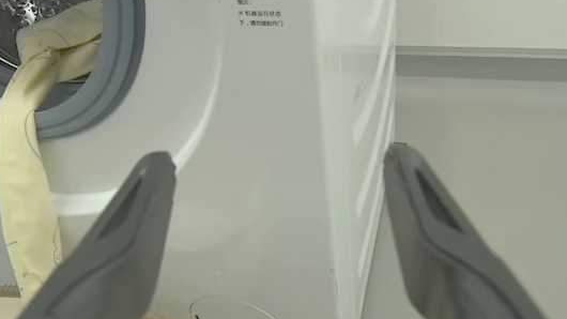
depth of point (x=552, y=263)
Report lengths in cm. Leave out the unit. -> 68.3
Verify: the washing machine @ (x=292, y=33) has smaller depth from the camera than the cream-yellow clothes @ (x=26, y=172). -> yep
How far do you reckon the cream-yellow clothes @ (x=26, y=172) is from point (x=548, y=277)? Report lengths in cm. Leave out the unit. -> 60.0
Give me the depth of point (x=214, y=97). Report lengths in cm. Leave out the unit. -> 36.8
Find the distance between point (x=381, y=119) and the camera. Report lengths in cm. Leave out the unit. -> 66.3
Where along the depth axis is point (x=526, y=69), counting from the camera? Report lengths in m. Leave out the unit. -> 1.036
